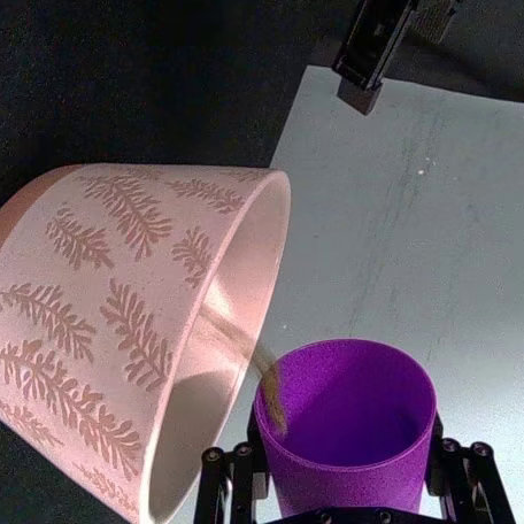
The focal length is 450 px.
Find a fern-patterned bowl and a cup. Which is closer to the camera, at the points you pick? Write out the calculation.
Fern-patterned bowl: pixel (94, 318), depth ≈ 12.0 cm
Cup: pixel (346, 422), depth ≈ 16.4 cm
Comparison: 12.0 < 16.4
Closer: fern-patterned bowl
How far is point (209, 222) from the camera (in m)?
0.127
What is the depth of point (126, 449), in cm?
11.6
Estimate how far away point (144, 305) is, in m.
0.117
